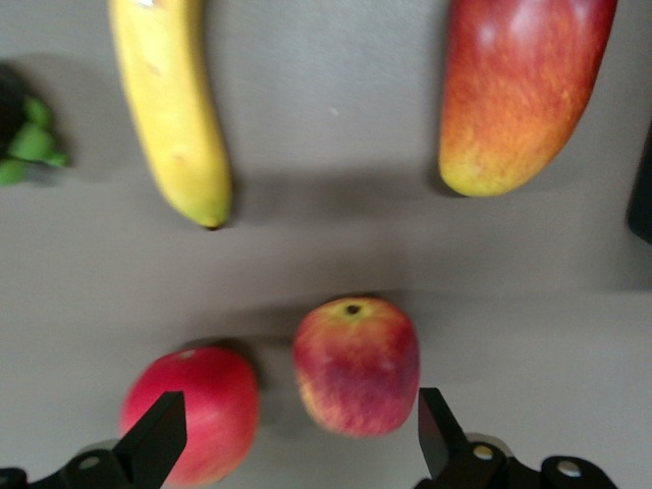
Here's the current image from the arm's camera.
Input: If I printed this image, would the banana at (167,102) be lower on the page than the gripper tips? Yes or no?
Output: no
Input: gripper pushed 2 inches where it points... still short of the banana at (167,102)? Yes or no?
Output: no
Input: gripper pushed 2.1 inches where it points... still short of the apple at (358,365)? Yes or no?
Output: no
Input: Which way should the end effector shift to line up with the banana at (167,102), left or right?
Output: left
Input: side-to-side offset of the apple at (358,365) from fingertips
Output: right by 1.0 inches
